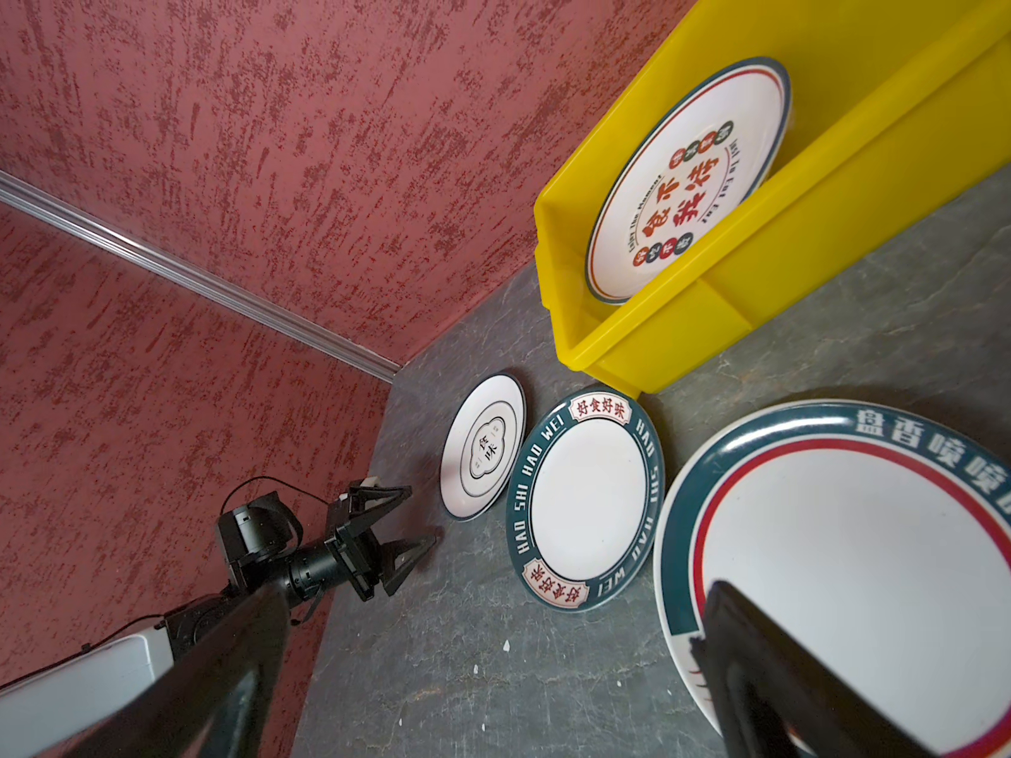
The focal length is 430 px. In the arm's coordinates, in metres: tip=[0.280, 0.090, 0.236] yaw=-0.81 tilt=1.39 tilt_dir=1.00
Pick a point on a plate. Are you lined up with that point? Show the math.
Plate: at (699, 164)
Where the gripper would land, going straight down: (874, 718)
Error right in the image: about 0.087 m, after correcting for the viewing angle (in raw pixels, the point is left of the landing spot)
Error up in the image: about 0.334 m
Image right, in the arm's axes = (cos(yaw), sin(yaw)) = (cos(-0.81), sin(-0.81)) = (0.689, -0.724)
Image up, in the arm's axes = (-sin(yaw), cos(yaw)) = (0.724, 0.689)
Move = error right * image right + error up * image up = 0.087 * (0.689, -0.724) + 0.334 * (0.724, 0.689) = (0.302, 0.167) m
Goal = tip + move = (0.280, 0.090) + (0.302, 0.167) = (0.582, 0.257) m
Distance to move = sqrt(0.302^2 + 0.167^2) = 0.345 m
Lined up (within 0.02 m)? 0.345 >= 0.02, so no
